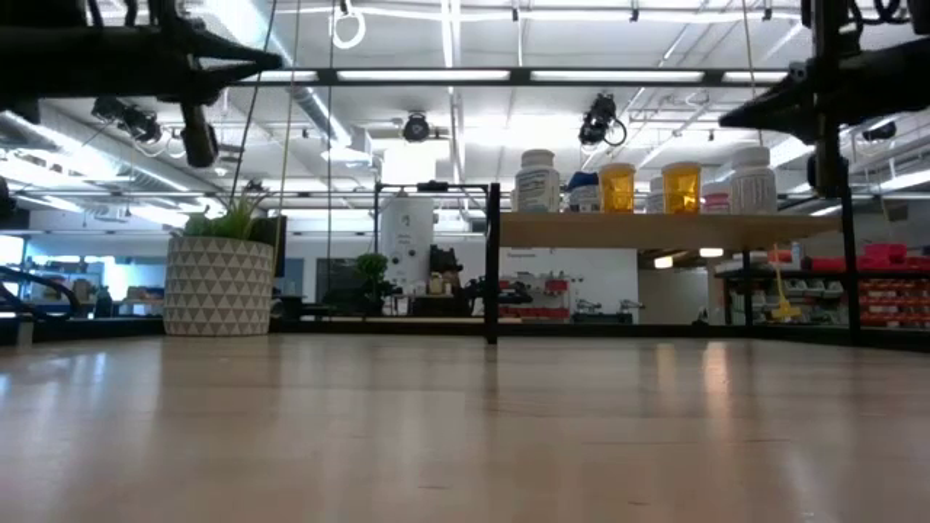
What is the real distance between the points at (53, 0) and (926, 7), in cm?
72.0
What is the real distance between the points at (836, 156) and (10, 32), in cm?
70.2
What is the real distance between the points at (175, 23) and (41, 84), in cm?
11.6
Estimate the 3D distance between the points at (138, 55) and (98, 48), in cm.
2.8
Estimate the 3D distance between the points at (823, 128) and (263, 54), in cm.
51.5
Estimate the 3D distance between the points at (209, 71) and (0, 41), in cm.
14.6
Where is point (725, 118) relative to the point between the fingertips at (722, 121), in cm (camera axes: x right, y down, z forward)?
-0.1, -0.1, -0.8
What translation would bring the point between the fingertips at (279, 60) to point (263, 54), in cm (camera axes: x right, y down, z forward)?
-0.9, 0.1, -1.5
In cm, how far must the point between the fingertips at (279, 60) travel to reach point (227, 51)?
4.7
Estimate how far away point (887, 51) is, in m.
0.40
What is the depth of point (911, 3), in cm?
40.7
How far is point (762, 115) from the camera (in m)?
0.45
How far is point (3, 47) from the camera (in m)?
0.37
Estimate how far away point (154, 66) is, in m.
0.40
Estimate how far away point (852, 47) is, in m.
0.43
